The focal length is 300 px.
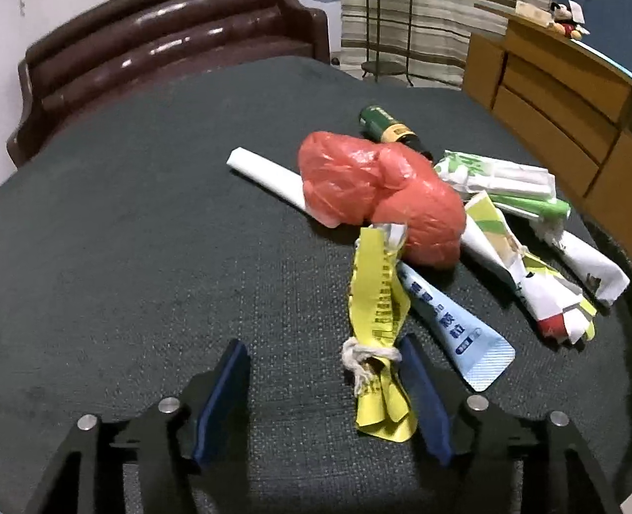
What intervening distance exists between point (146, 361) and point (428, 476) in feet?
0.41

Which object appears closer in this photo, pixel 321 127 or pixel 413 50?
pixel 321 127

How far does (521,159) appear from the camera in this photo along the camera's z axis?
19.5 cm

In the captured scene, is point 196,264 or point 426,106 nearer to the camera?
point 196,264

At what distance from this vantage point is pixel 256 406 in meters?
0.10

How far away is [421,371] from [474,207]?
0.08 metres

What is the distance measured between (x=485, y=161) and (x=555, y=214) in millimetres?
46

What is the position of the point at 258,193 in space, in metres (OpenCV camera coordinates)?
(-0.035, -0.038, 0.179)

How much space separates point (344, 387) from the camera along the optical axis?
0.352 ft

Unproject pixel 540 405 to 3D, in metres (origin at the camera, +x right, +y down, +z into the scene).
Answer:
(0.096, 0.062, 0.091)

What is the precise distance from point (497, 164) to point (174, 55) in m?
1.89

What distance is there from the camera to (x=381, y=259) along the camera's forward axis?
3.99 inches

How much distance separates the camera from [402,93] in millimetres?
275

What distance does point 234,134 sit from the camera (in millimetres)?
232

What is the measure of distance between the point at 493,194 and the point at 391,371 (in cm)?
9.6

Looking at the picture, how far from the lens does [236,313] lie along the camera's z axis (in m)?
0.13

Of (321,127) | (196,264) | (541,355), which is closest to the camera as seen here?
(541,355)

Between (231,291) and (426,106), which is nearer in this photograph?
(231,291)

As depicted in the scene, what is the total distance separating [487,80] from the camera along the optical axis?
1.10m

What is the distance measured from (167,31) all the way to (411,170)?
2008 millimetres

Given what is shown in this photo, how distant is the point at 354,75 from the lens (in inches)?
69.31

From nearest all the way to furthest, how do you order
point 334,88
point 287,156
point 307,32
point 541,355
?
1. point 541,355
2. point 287,156
3. point 334,88
4. point 307,32

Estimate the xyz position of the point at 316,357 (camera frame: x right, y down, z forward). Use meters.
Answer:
(0.000, 0.040, 0.116)
